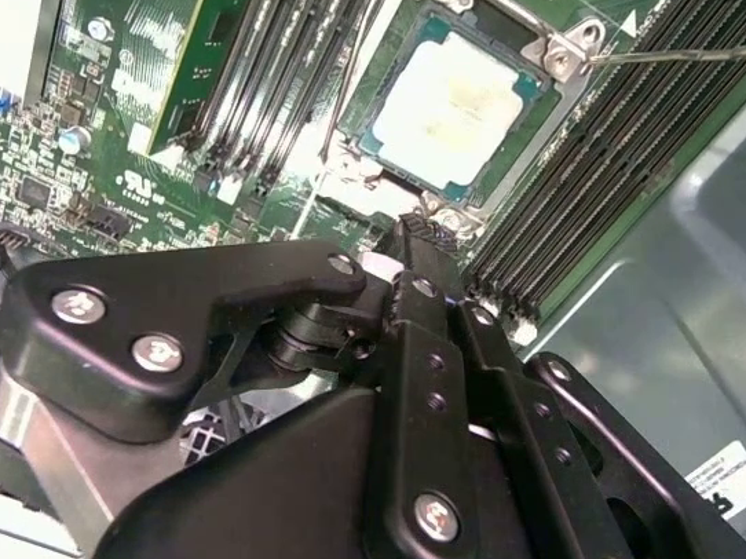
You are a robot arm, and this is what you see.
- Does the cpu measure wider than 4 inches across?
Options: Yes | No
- No
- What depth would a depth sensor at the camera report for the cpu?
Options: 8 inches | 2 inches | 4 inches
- 8 inches
